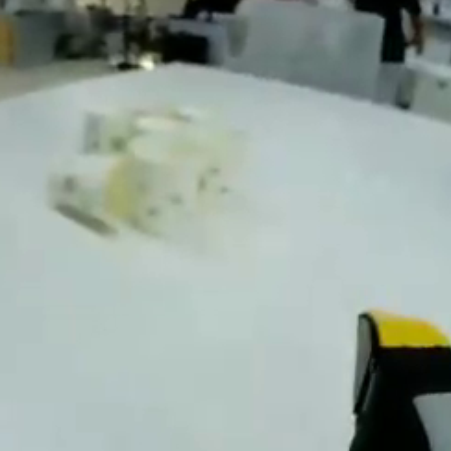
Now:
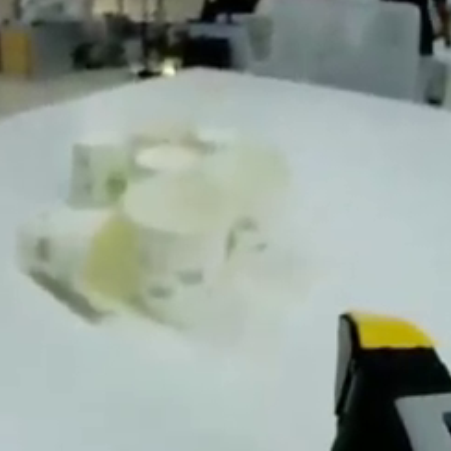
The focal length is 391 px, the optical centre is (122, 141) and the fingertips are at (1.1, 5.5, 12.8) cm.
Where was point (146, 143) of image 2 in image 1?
[143, 114]
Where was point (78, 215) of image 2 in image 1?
[95, 160]
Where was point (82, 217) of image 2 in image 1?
[98, 161]
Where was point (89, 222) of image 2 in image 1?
[107, 162]
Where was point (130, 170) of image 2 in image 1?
[130, 132]
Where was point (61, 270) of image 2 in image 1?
[83, 200]
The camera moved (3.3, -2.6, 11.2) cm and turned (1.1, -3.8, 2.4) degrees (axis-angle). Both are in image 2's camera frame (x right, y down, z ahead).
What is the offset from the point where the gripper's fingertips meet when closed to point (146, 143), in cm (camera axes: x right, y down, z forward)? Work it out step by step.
Match in image 1: (143, 114)
Lens distortion: small
Corrected for the turn = (143, 114) rotated by (-1.1, 3.8, -2.4) degrees = (168, 120)
Parallax in y = 120 - 143 = -23 px
Pixels from centre = 120 - 141 = -21 px
Depth = (focal length * move down - pixels from centre * move ahead) / parallax = (391 * (-2.6) - (-21) * 11.2) / (-23) = (-1016.6 - (-235.2)) / (-23) = -781.4 / (-23) = 34.0 cm
Right of the camera = (x - centre x) * depth / focal length = (146 - 122) * 34.0 / 391 = 2.1 cm
Down from the camera = (y - centre y) * depth / focal length = (143 - 141) * 34.0 / 391 = 0.2 cm
Offset = (right, down, depth) - fingertips = (2.1, 0.2, 34.0) - (1.1, 5.5, 12.8) = (1.0, -5.3, 21.2) cm
Between the fingers? no
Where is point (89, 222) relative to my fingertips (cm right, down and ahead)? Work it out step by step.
Match in image 1: (107, 162)
Lens distortion: small
Corrected for the turn = (107, 162) rotated by (-1.1, 3.8, -2.4) degrees = (134, 170)
Parallax in y = 170 - 222 = -52 px
Pixels from centre = 170 - 141 = 29 px
Depth = (focal length * move down - pixels from centre * move ahead) / parallax = (391 * (-2.6) - 29 * 11.2) / (-52) = (-1016.6 - 324.8) / (-52) = -1341.4 / (-52) = 25.8 cm
Right of the camera = (x - centre x) * depth / focal length = (89 - 122) * 25.8 / 391 = -2.2 cm
Down from the camera = (y - centre y) * depth / focal length = (222 - 141) * 25.8 / 391 = 5.3 cm
Offset = (right, down, depth) - fingertips = (-2.2, 5.3, 25.8) - (1.1, 5.5, 12.8) = (-3.3, -0.2, 13.0) cm
Between the fingers? no
